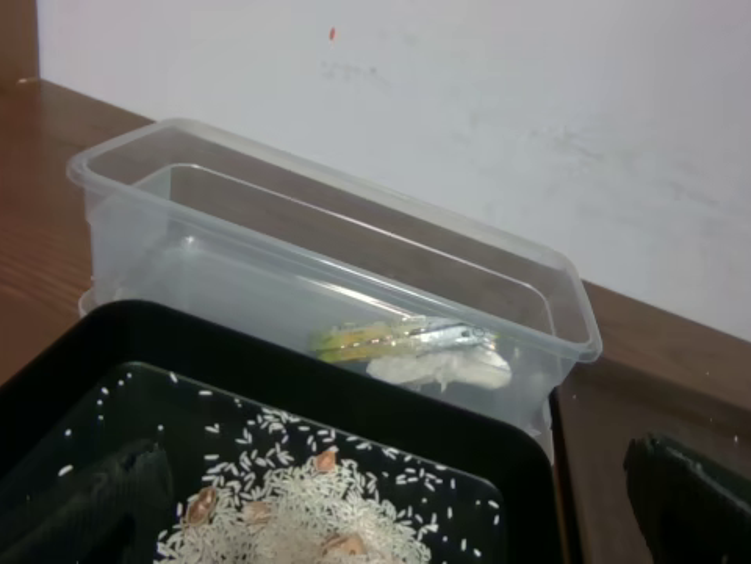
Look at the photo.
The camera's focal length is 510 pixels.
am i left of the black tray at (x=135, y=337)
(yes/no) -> No
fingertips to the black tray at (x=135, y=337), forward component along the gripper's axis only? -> 17.7 cm
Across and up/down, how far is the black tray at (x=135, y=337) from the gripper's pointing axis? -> Left: 14.9 cm, down: 8.4 cm
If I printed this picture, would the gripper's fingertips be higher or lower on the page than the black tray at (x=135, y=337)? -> Lower
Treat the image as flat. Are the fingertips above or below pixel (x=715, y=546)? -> Above
